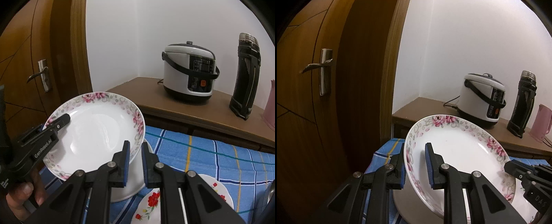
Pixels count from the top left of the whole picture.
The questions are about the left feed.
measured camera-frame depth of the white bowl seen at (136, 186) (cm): 15.4
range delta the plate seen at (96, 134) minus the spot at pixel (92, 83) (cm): -20.9
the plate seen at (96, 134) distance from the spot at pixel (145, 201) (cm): 13.1
